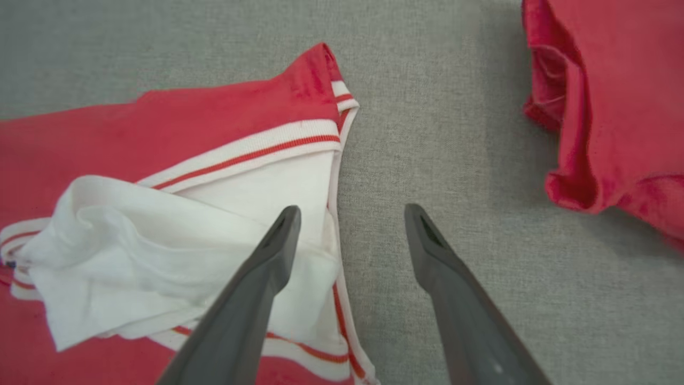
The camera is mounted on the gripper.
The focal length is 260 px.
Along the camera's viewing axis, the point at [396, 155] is 5.8in out.
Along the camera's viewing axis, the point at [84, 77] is 6.2in out.
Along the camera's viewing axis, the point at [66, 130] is 5.7in out.
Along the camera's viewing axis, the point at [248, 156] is 5.0in out.
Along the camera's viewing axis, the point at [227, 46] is 6.5in out.
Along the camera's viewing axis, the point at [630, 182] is 3.9in out.
